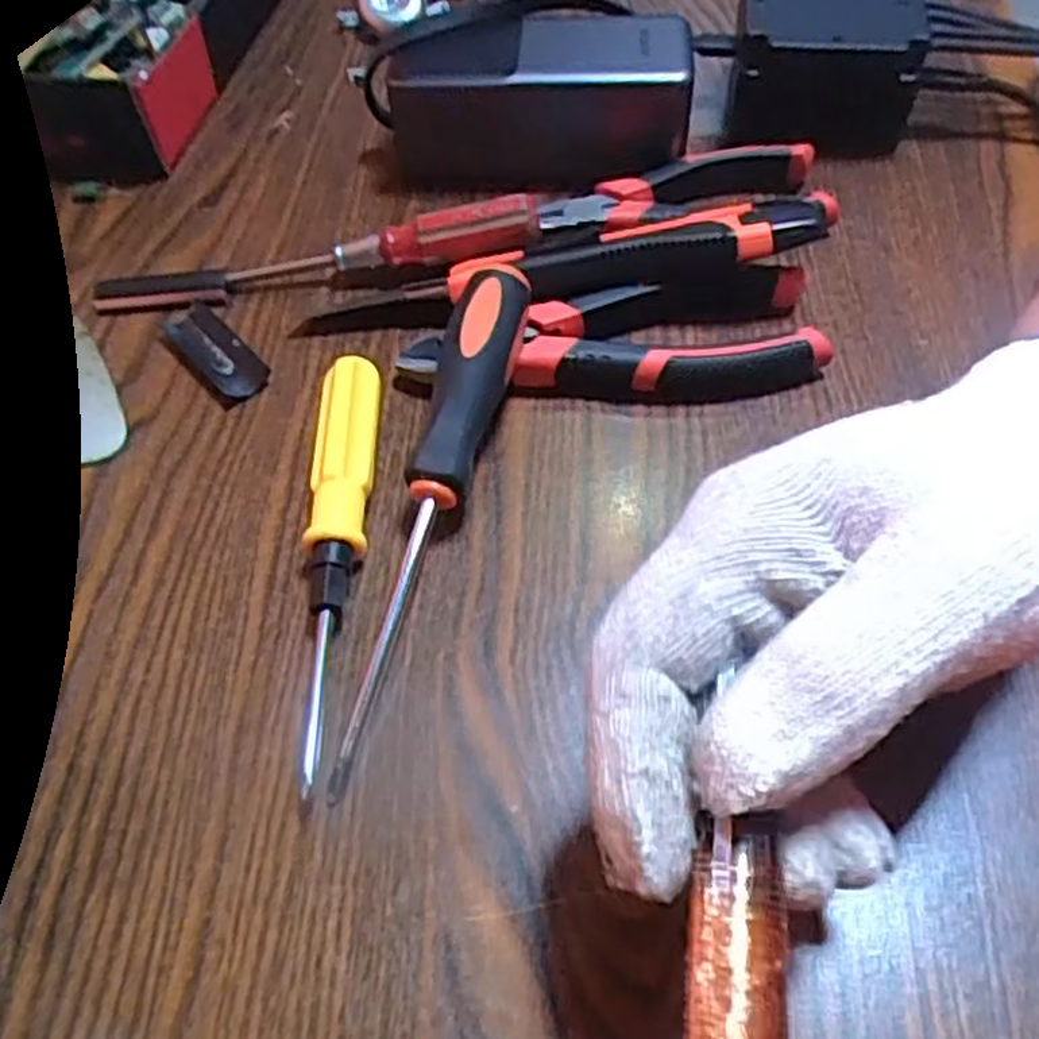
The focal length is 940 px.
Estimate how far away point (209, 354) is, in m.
0.371
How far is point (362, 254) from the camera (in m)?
0.381
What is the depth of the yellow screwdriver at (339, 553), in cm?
31.1
